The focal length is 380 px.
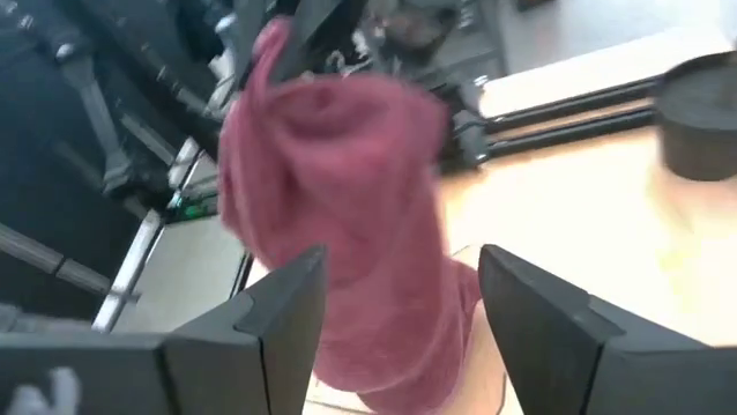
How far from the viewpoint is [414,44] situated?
10.08 inches

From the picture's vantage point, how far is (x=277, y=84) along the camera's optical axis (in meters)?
0.180

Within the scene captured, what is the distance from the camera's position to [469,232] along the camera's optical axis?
54.5cm

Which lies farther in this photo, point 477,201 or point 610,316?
point 477,201

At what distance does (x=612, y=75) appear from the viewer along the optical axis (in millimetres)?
615

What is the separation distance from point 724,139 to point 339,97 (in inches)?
17.57

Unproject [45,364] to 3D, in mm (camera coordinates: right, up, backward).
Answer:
(-29, -14, -34)

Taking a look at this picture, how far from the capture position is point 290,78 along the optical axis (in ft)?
0.603

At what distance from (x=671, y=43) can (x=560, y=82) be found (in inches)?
6.65

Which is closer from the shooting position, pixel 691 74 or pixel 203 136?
pixel 691 74

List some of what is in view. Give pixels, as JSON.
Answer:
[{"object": "hat", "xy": [334, 207]}]

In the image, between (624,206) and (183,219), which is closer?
(624,206)

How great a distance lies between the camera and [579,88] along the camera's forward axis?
62.9 centimetres

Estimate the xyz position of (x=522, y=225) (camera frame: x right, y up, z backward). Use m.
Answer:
(0.213, -0.025, -0.518)

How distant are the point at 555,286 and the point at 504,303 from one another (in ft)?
0.048

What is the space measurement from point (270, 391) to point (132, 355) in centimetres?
3.4

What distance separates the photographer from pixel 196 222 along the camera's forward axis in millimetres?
824

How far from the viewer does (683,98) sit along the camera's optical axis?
42.3 cm
